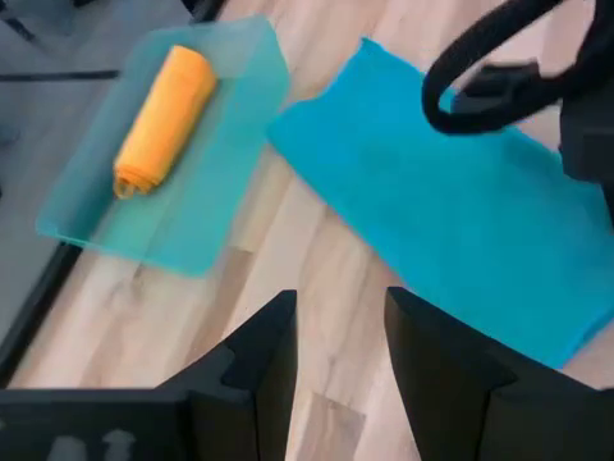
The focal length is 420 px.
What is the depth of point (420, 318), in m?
0.084
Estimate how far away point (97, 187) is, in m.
0.449
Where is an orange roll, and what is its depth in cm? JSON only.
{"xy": [184, 83], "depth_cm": 45.3}
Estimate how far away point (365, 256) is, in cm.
31.3
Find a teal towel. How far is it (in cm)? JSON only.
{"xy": [489, 229], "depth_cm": 28.2}
